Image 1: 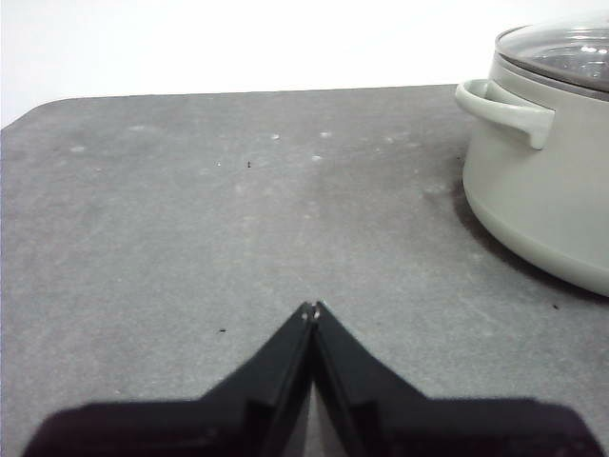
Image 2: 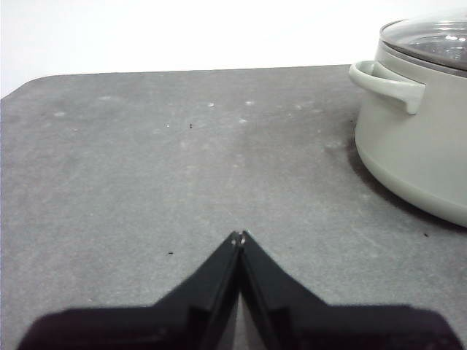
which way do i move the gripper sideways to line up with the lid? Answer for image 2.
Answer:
right
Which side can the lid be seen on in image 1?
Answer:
right
